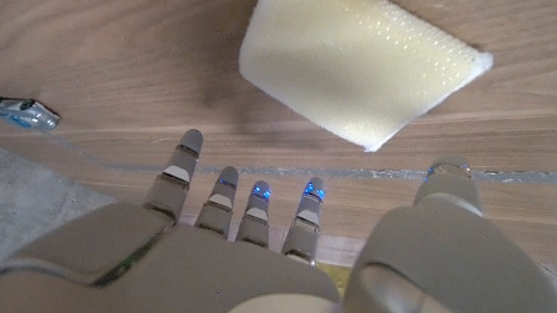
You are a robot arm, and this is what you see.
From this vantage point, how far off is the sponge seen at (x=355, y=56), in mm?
about 129 millimetres
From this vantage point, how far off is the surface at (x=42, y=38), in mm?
about 197 millimetres
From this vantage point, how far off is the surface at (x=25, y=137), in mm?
about 407 millimetres
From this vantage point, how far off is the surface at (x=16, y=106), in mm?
about 287 millimetres
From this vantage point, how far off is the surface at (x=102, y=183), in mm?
about 559 millimetres
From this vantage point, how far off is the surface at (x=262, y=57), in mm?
about 143 millimetres
